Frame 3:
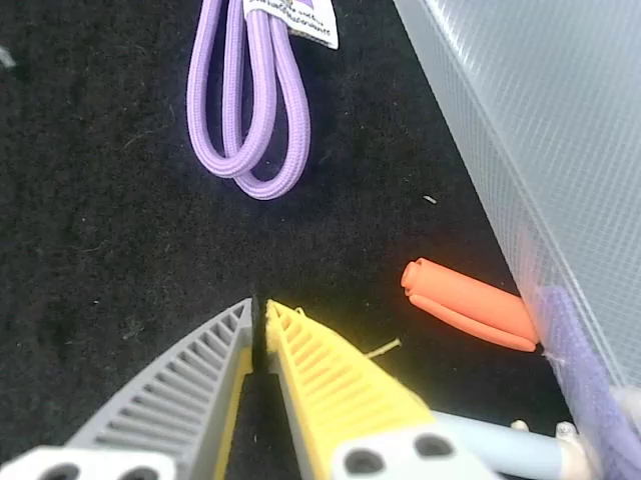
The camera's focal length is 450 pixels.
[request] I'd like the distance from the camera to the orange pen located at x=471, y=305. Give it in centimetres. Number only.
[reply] 12.7
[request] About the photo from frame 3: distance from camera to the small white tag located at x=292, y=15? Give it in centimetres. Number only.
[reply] 13.4
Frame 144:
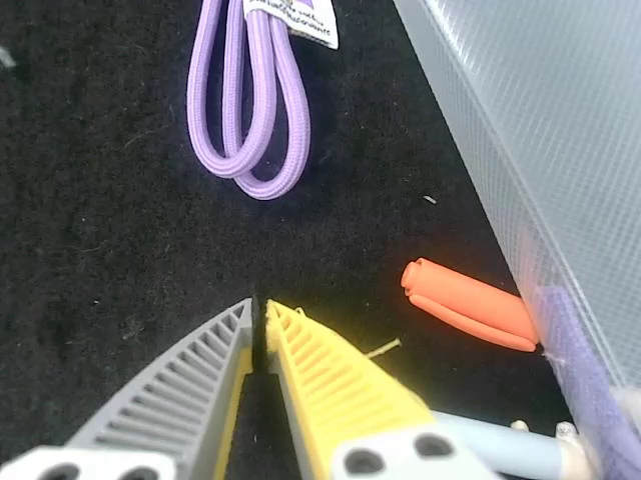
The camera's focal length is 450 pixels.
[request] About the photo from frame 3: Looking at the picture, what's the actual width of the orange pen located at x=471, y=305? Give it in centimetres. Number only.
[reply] 1.5
